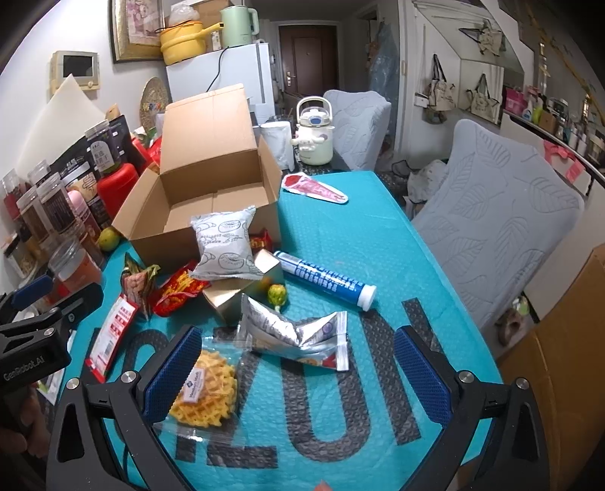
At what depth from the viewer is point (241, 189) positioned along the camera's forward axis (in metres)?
0.51

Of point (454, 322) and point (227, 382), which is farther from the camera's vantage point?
point (454, 322)

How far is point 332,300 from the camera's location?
29.3 cm

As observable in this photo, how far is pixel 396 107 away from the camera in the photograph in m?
1.56

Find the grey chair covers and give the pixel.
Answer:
(503,226)

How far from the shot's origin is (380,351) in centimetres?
23.6

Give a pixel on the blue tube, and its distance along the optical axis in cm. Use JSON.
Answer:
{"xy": [325, 279], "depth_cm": 28.5}

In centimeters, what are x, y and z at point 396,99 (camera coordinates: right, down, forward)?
(83.6, -134.3, 151.5)

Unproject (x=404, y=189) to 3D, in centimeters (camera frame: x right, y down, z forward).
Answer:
(79.7, -51.2, 155.3)

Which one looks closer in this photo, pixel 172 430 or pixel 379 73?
pixel 172 430

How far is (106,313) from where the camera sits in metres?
0.29

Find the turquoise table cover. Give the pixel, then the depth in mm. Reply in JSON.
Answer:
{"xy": [363, 241], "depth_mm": 364}

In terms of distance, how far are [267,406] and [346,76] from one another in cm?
391.8

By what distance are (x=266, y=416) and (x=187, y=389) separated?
0.09m

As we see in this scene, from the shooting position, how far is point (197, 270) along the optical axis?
248 mm

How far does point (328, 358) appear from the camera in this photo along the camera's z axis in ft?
0.71

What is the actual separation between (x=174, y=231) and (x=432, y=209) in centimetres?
65.3

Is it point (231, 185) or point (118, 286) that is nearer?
point (118, 286)

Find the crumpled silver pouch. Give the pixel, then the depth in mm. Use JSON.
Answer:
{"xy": [295, 332], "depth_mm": 212}

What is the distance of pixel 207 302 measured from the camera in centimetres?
30.1

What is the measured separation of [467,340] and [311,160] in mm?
548
